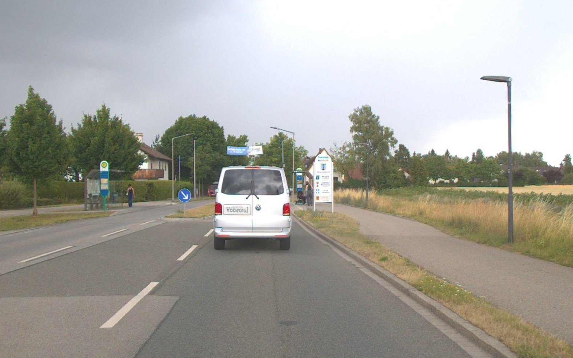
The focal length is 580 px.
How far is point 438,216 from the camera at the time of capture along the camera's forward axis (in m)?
24.3

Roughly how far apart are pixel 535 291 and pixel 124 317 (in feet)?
19.2

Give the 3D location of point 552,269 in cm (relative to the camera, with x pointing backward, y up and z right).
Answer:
(-1099, -161, 497)

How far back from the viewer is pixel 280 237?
13.3 m

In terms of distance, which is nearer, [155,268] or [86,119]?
[155,268]

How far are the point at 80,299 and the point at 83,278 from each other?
1.89 metres

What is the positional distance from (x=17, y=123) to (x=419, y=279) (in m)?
28.3

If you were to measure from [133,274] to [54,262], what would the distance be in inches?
99.5

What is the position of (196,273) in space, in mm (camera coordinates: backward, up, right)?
(-10096, -1552, -1551)

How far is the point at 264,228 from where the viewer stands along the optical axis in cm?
1326

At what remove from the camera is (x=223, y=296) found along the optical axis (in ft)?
26.7

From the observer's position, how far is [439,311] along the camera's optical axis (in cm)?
699

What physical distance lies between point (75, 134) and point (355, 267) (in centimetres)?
3395

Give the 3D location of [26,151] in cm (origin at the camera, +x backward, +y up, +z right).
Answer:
(-3130, 142, -1401)

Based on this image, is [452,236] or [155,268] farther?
[452,236]

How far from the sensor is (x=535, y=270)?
1085 centimetres

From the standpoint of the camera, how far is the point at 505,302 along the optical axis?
749 centimetres

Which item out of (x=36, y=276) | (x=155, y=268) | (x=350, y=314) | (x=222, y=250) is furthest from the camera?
(x=222, y=250)

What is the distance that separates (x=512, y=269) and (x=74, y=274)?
25.9 ft

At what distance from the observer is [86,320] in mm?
6576

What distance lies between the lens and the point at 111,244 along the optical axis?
15223 mm

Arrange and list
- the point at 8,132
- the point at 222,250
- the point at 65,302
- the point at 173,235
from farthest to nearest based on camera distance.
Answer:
1. the point at 8,132
2. the point at 173,235
3. the point at 222,250
4. the point at 65,302
